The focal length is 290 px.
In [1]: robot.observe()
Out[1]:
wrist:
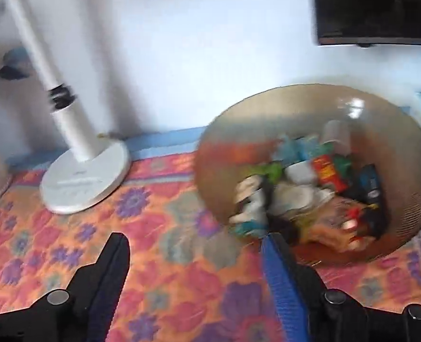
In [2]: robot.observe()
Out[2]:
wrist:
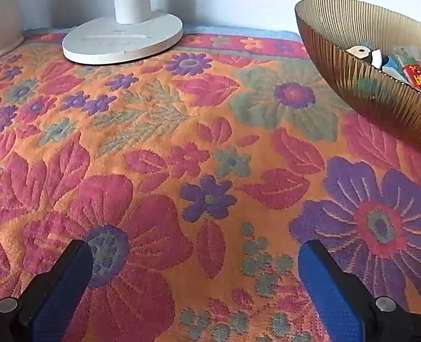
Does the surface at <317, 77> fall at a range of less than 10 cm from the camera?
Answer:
no
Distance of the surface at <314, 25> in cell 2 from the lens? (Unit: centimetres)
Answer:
28.2
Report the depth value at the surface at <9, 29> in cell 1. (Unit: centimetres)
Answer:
37.0
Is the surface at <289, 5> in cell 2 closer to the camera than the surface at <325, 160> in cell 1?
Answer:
no
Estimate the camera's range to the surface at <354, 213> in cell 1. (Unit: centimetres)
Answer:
24.2
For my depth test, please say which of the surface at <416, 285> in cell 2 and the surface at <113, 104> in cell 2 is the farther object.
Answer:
surface at <113, 104> in cell 2
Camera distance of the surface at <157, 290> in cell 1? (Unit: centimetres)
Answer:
27.9
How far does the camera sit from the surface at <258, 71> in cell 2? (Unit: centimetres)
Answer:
28.6
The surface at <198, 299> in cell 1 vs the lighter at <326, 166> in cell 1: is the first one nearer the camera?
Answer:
yes
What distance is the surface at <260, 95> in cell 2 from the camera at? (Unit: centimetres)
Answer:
25.2
